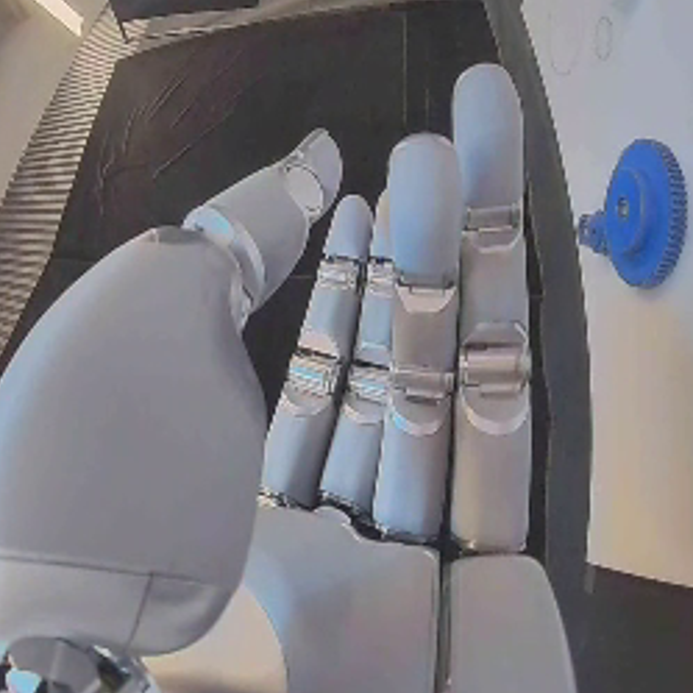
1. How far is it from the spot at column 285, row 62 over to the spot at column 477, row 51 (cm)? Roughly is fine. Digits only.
53
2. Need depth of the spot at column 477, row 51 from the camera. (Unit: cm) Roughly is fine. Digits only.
87
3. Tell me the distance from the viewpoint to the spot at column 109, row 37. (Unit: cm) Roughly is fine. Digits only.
117
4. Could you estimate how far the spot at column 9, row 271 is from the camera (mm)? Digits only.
960
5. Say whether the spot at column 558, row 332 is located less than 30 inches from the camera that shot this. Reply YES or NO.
YES
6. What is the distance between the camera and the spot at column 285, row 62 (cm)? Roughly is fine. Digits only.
92
